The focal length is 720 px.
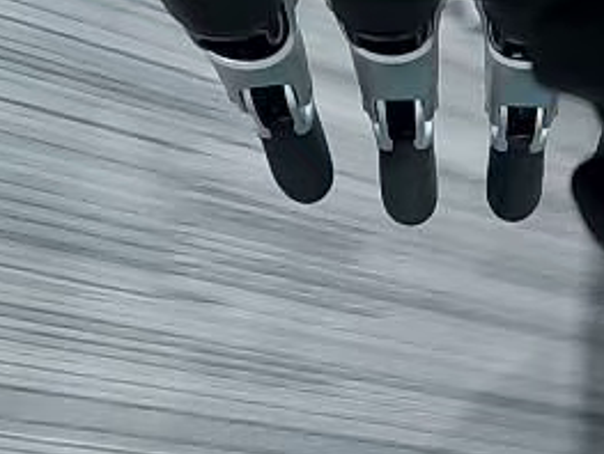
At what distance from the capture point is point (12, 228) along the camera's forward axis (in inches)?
23.41

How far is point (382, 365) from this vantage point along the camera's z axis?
0.60 m

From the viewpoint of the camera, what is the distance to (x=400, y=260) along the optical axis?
25.04 inches

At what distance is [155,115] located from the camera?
64.2cm

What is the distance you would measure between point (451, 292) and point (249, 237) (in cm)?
18.0

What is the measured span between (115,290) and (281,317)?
124mm

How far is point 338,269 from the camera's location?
622mm

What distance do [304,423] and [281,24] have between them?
0.47 meters

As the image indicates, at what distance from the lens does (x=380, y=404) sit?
0.59 metres

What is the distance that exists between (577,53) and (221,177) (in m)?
0.58

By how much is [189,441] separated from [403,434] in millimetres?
170

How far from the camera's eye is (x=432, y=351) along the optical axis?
612 millimetres

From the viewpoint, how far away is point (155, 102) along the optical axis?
646 millimetres

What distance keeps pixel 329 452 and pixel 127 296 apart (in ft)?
0.64

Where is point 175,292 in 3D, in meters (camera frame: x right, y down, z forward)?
(-0.096, 0.053, 0.593)

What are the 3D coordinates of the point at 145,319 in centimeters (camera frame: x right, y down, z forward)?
(-11.7, 7.3, 58.3)

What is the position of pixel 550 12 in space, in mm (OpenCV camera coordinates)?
(21, -18, 62)

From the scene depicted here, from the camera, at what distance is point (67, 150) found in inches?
24.48
